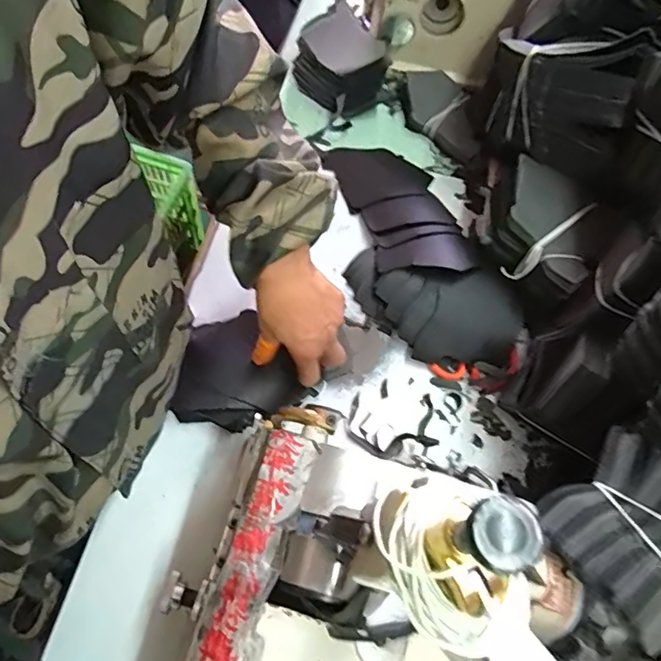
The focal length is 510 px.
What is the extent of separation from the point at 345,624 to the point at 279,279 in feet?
0.890

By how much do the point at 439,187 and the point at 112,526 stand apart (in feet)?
1.875

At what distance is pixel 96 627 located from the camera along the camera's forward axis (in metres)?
0.443

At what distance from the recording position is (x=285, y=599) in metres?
0.337

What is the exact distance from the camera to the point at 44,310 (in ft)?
0.940

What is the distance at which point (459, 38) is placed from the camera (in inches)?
29.63

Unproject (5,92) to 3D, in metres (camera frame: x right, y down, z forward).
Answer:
(-0.149, -0.108, 0.229)

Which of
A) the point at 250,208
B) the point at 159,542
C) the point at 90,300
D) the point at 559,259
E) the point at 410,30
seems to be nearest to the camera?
the point at 90,300

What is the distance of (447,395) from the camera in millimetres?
569

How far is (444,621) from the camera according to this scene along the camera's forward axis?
191 millimetres

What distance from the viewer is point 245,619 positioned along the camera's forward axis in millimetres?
328

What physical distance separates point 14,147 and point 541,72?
505 millimetres

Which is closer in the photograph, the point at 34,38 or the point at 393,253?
the point at 34,38

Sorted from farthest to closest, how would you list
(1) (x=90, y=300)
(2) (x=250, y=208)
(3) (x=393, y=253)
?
(3) (x=393, y=253) > (2) (x=250, y=208) > (1) (x=90, y=300)

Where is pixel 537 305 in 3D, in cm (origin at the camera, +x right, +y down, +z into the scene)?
(23.2, -2.8, 59.0)

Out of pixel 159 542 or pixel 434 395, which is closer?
pixel 159 542

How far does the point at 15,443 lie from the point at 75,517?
12.0 centimetres

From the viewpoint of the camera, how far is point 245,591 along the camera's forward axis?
0.337 meters

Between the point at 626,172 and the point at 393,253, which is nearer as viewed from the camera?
the point at 626,172

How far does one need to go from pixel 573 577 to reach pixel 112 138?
428 mm

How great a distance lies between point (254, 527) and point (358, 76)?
585mm

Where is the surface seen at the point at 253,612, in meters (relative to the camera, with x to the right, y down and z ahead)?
(-0.052, 0.192, 0.331)

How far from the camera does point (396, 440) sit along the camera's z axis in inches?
21.07
